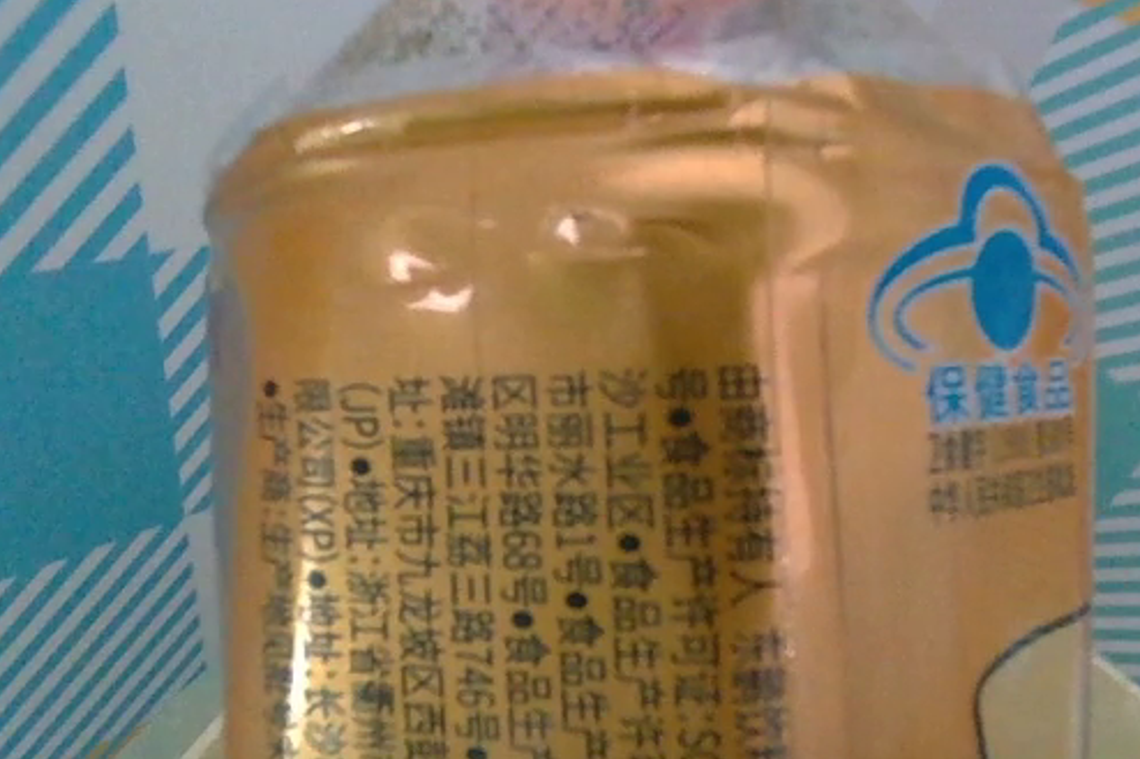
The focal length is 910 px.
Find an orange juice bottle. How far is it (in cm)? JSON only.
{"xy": [651, 298], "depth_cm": 5.2}
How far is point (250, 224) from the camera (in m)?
0.06
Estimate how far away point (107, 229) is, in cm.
19.8
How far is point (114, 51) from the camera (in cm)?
17.7
